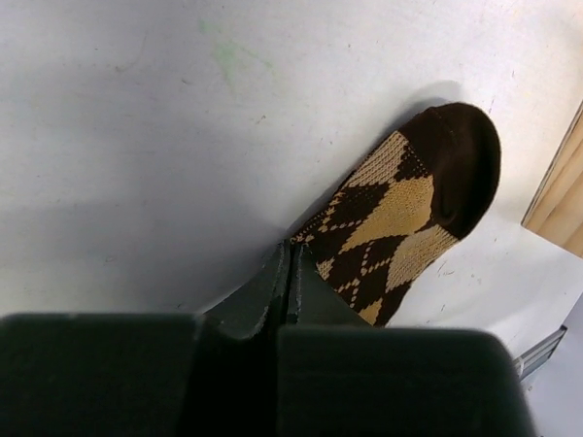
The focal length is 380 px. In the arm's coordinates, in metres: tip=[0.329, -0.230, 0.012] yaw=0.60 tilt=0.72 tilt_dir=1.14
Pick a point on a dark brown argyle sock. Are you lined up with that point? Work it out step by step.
Dark brown argyle sock: at (424, 188)
Going straight down, the gripper lands at: (286, 244)
Gap right in the picture ≈ 0.067 m
Gap up in the picture ≈ 0.010 m
Picture right, in the arm's axes = (cos(yaw), sin(yaw)) = (cos(0.60), sin(0.60)) = (0.825, 0.565)
Picture up, in the arm's axes = (-sin(yaw), cos(yaw)) = (-0.565, 0.825)
Move = gap right · picture right + gap up · picture up = 0.067 · (0.825, 0.565) + 0.010 · (-0.565, 0.825) = (0.050, 0.046) m
New position = tip + move = (0.329, -0.230) + (0.050, 0.046) = (0.379, -0.184) m
Length of the move = √(0.050² + 0.046²) = 0.068 m
Lined up (within 0.02 m)? 0.068 ≥ 0.02, so no
